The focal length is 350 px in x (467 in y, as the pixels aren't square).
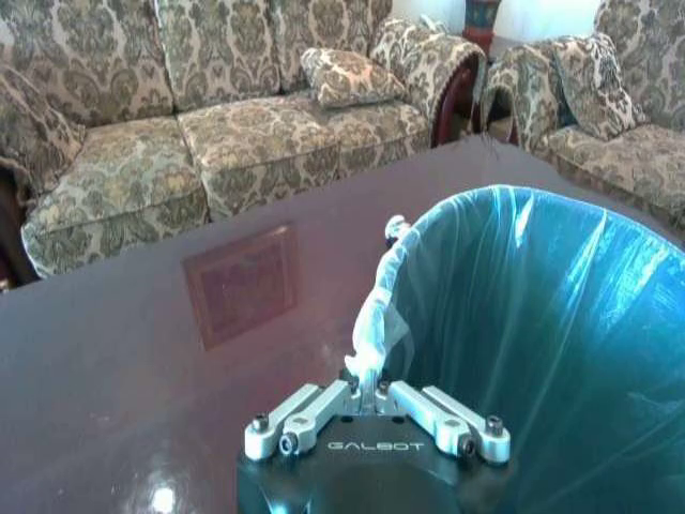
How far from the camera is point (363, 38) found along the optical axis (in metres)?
1.992

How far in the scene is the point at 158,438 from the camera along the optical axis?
537 millimetres

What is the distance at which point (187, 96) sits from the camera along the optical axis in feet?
5.339

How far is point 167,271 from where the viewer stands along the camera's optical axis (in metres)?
0.815

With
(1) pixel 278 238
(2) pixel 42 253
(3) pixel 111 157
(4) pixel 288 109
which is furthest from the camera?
(4) pixel 288 109

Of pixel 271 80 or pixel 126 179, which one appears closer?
pixel 126 179

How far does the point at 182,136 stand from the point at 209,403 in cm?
112.3

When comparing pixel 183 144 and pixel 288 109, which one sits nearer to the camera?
pixel 183 144

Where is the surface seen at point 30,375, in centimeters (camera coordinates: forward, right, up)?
(61.3, -55.9, -15.4)

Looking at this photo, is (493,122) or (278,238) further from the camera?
(493,122)

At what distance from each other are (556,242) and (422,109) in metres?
1.563

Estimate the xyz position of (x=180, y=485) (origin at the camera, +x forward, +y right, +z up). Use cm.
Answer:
(48.9, -23.5, -24.0)

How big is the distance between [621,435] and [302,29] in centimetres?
190.2

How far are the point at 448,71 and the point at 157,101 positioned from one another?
135.6 centimetres

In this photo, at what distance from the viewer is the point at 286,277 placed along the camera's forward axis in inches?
31.73

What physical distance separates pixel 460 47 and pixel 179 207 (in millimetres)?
1364

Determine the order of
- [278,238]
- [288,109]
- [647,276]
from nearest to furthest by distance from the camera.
1. [647,276]
2. [278,238]
3. [288,109]

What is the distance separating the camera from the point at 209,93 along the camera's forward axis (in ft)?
5.458

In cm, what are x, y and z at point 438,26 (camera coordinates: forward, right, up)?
(237.5, 63.0, 120.0)

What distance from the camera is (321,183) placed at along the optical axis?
1.447 meters

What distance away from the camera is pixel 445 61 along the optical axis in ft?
5.491

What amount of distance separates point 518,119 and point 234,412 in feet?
5.431

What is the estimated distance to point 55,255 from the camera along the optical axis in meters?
1.080
